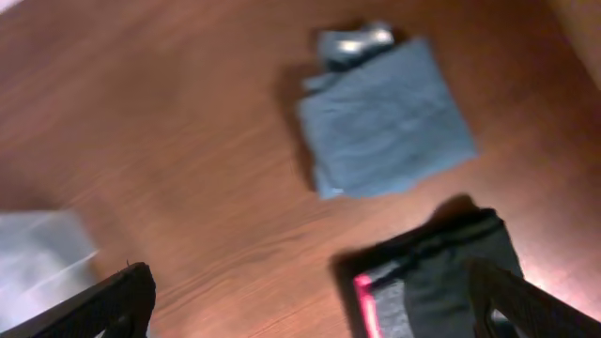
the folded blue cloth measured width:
6.5in
